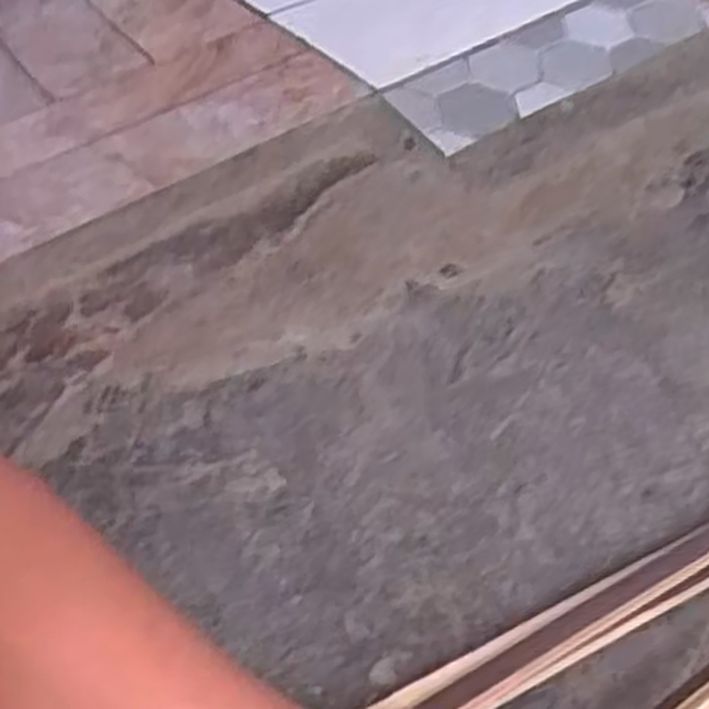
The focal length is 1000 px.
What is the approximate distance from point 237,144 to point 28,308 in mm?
265

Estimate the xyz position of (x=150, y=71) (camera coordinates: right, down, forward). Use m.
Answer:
(-0.235, -0.326, 1.162)

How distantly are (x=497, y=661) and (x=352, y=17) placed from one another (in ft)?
2.755

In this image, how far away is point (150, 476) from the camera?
77.4cm

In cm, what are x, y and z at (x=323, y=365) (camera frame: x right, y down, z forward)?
(-2.6, 1.0, 83.7)

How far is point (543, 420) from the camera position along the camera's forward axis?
76.6 cm

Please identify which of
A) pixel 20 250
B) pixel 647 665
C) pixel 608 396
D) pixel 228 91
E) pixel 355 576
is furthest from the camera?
pixel 228 91

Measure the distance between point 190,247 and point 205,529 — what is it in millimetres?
344

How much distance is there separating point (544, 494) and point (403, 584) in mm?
125

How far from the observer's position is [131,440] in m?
0.796

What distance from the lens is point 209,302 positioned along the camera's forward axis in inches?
36.64

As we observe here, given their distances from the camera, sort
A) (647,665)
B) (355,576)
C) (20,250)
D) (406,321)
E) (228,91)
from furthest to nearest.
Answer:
1. (228,91)
2. (20,250)
3. (406,321)
4. (355,576)
5. (647,665)

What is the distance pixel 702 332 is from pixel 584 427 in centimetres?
15.7

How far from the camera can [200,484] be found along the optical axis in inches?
30.15

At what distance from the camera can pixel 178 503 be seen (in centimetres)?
76.0

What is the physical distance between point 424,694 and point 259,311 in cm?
41.9

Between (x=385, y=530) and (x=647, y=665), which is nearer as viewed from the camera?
(x=647, y=665)

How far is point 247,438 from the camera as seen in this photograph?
78.8 cm

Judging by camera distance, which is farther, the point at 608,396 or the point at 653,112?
the point at 653,112

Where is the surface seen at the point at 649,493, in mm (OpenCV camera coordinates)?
(208, 98, 700)

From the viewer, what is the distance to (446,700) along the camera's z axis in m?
0.565

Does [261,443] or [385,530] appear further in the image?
[261,443]

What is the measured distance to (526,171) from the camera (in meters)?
0.984
